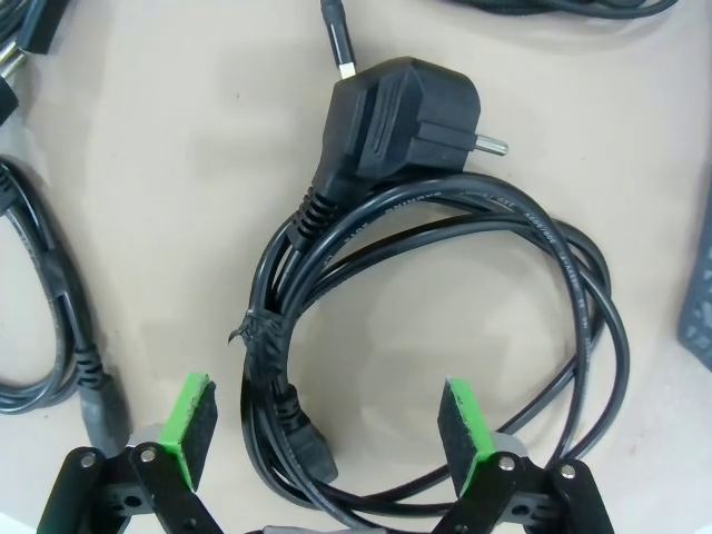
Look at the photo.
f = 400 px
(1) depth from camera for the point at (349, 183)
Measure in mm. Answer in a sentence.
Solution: Seen from the camera, the point at (349, 183) lies at a depth of 109 millimetres.
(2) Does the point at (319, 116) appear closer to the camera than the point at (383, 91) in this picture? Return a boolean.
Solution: False
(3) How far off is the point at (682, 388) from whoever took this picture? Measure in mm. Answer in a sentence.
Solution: From the lens, the point at (682, 388) is about 180 millimetres away.
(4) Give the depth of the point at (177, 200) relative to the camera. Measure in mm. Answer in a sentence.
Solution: Seen from the camera, the point at (177, 200) lies at a depth of 137 millimetres.
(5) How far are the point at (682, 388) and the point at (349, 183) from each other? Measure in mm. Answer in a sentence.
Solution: The estimated distance from the point at (349, 183) to the point at (682, 388) is 231 millimetres.
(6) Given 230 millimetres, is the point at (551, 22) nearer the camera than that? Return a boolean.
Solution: True
